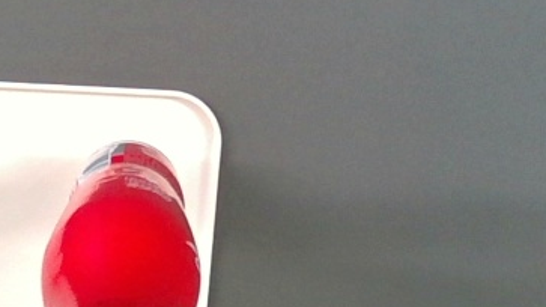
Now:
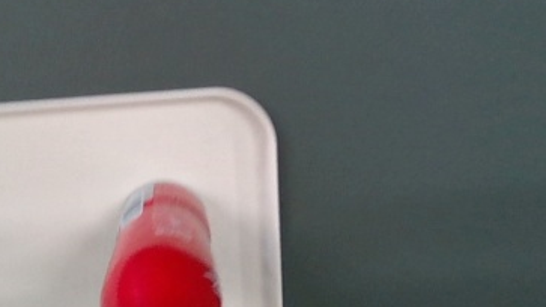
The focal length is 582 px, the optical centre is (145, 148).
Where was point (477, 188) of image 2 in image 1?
[380, 199]
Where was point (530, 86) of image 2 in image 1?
[433, 121]
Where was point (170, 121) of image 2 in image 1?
[134, 112]
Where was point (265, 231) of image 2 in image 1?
[202, 214]
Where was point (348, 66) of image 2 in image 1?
[289, 85]
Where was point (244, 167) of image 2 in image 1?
[191, 159]
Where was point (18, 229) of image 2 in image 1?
out of view
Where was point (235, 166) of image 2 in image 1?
[184, 157]
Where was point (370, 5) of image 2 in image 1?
[314, 36]
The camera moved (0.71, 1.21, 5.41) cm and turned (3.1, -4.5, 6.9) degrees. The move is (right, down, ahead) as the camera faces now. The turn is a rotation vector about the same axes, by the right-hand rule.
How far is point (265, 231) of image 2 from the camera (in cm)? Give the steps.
Same point in image 1: (202, 214)
Lens distortion: small
With the camera's turn undone = (202, 214) rotated by (-3.1, 4.5, -6.9) degrees = (259, 237)
Shift in x = 259 − 265 = -6 px, too small to triangulate
Estimated depth ≈ 34.4 cm
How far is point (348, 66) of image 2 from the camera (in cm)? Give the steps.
Same point in image 1: (289, 85)
Lens distortion: small
With the camera's turn undone = (289, 85) rotated by (-3.1, 4.5, -6.9) degrees = (331, 96)
Shift in y = 96 − 66 = 30 px
Pixels from centre = 96 − 148 = -52 px
Depth = (focal length × move down − pixels from centre × move ahead) ÷ shift = (582 × 1.21 − (-52) × 5.41) ÷ 30 = (704.22 − (-281.32)) ÷ 30 = 985.54 ÷ 30 = 32.9 cm
